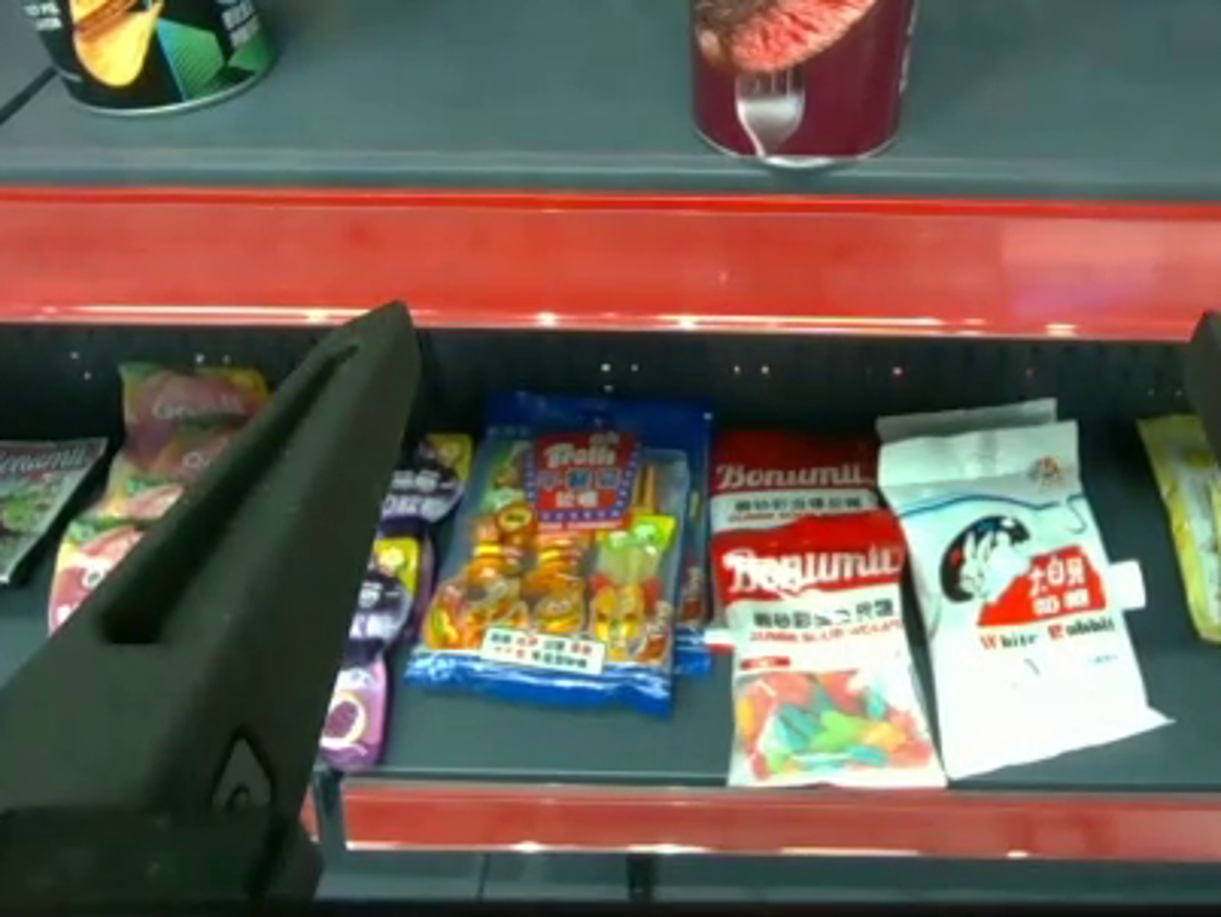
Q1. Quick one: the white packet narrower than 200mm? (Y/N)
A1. Y

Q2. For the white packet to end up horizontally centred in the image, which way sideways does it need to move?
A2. left

